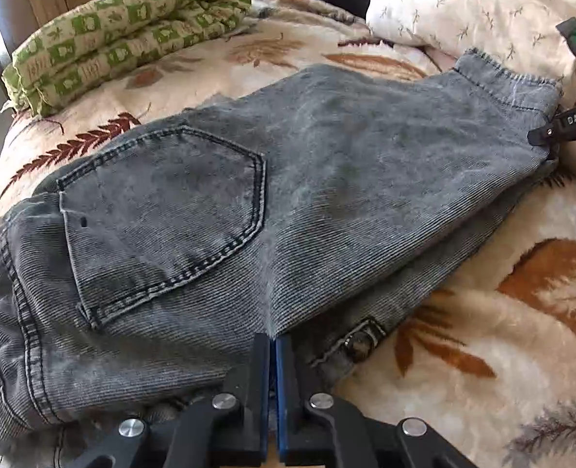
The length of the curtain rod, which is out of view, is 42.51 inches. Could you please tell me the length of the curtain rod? 42.51 inches
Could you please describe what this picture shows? A grey denim garment with a stitched pocket lies on patterned fabric, with dark gripper parts at the bottom and right edges and folded or bunched printed fabric in the background.
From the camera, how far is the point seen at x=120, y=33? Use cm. 34.6
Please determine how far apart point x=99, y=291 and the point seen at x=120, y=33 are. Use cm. 46.5
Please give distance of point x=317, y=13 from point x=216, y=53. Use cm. 25.1
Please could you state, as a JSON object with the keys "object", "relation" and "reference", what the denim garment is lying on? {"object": "grey denim garment", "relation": "on", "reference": "cream leaf-patterned fabric"}
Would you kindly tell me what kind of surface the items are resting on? They are resting on cream fabric with a brown and reddish leaf pattern.
